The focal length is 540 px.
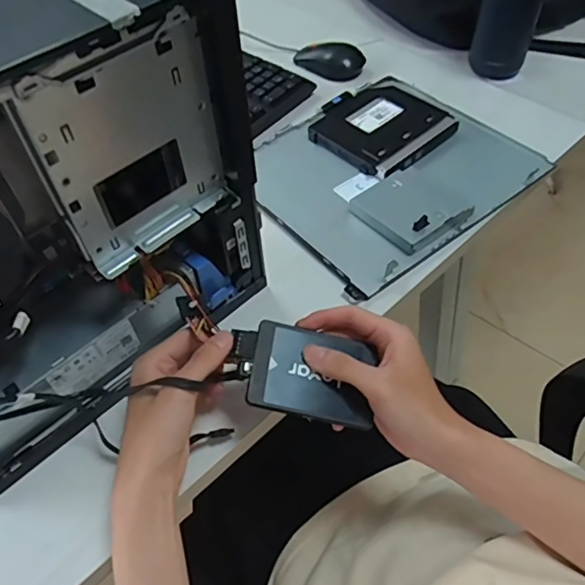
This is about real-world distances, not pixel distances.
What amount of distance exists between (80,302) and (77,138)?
0.17 metres

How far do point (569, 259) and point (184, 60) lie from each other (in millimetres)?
1358

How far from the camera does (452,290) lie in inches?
39.62

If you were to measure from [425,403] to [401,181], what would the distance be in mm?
303

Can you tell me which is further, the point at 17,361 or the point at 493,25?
the point at 493,25

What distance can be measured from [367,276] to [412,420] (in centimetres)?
18.2

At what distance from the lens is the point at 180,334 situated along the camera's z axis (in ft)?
1.40

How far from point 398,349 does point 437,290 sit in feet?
1.96

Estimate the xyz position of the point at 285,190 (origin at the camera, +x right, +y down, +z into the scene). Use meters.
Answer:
(-0.008, -0.118, 0.625)

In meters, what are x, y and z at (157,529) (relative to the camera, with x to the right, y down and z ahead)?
(-0.093, 0.163, 0.361)

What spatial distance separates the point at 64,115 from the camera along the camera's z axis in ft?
1.03

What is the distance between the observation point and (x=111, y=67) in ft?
1.04

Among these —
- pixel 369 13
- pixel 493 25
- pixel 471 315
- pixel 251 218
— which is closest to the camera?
pixel 251 218

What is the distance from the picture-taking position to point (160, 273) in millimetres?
444

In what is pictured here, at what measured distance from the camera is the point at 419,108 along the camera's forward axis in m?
0.69

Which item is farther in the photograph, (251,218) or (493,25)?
(493,25)

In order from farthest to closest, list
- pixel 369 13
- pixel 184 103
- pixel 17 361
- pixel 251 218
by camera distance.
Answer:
1. pixel 369 13
2. pixel 251 218
3. pixel 17 361
4. pixel 184 103

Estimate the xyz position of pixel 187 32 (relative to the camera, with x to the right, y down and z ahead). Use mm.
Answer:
(-67, -165, 342)

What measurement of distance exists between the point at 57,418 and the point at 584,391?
1.714 ft

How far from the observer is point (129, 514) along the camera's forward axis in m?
0.35

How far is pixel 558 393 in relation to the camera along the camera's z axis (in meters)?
0.61

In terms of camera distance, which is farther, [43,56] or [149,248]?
[149,248]

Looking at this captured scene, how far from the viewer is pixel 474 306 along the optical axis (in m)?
1.40
